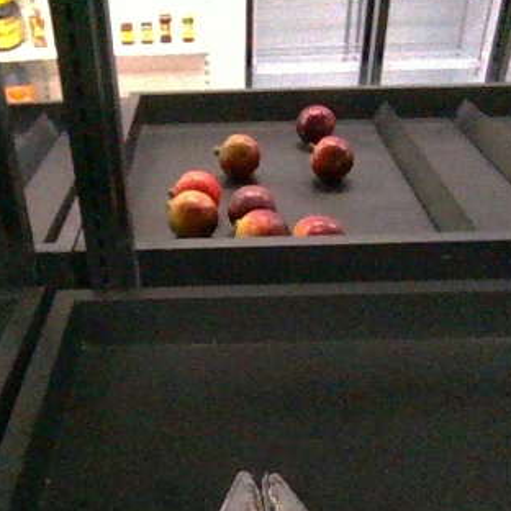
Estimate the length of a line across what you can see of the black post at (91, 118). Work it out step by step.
True span ≈ 5.7 cm
Edges: (66, 122), (118, 114)
Apparent span = √((118 - 66)² + (122 - 114)²) = 53 px
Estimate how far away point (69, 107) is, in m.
0.704
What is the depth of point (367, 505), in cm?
60.8
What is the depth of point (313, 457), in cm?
66.3
